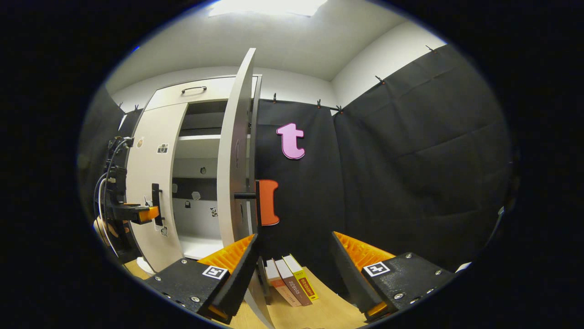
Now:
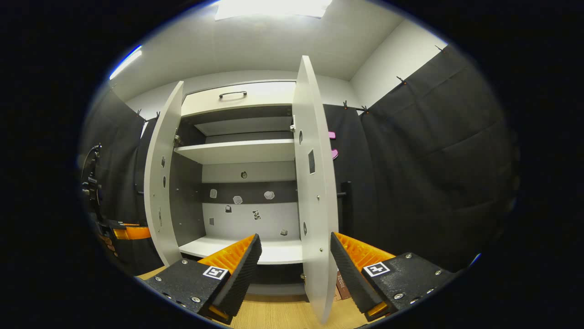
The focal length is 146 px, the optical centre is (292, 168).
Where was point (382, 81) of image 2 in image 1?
[362, 81]
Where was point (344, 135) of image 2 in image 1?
[313, 134]
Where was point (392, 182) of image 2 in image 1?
[361, 185]
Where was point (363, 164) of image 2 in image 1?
[331, 165]
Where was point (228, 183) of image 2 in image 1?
[188, 179]
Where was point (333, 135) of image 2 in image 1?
[301, 133]
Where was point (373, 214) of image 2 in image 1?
[340, 217]
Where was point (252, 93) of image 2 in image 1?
[212, 88]
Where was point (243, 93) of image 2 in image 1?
[203, 88]
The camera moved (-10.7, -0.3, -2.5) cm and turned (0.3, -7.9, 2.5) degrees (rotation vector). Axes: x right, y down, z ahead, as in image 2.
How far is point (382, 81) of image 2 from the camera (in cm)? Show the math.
Match in image 1: (362, 81)
Lens distortion: too large to triangulate
Estimated depth ≈ 104.4 cm
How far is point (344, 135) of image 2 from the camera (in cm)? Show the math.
Match in image 1: (313, 134)
Lens distortion: too large to triangulate
Estimated depth ≈ 97.0 cm
